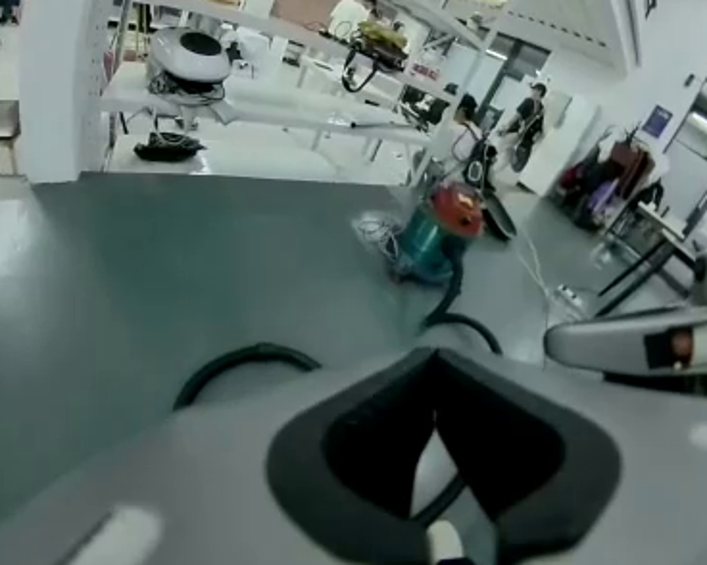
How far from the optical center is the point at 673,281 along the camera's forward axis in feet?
9.11

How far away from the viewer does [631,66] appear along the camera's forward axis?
2.12 metres

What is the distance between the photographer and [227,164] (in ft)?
5.32

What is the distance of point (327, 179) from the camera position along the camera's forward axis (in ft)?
6.33

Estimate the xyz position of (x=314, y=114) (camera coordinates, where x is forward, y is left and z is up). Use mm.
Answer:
(1411, 251, 884)

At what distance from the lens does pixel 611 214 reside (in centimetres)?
303.2

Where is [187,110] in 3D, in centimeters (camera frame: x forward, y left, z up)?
(101.3, 71.5, 63.8)

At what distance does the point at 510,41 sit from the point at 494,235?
5.16 m

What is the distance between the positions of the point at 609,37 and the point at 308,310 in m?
4.42

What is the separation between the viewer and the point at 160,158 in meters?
1.39

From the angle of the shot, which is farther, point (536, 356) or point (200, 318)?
point (536, 356)

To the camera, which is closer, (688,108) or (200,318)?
(200,318)

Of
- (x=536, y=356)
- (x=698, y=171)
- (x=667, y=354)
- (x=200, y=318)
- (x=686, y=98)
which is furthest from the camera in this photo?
(x=698, y=171)

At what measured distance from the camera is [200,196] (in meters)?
1.20

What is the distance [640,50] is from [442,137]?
3.63 m

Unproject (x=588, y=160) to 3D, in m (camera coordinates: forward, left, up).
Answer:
(2.955, -3.298, 1.589)

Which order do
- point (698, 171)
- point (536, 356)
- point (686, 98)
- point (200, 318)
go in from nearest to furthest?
point (200, 318), point (536, 356), point (686, 98), point (698, 171)

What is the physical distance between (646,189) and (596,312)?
2844mm

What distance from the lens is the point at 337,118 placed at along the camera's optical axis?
1496mm

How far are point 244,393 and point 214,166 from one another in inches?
51.29

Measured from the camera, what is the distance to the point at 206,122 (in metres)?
2.22

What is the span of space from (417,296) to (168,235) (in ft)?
3.28

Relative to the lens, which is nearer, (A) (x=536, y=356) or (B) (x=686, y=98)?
(A) (x=536, y=356)
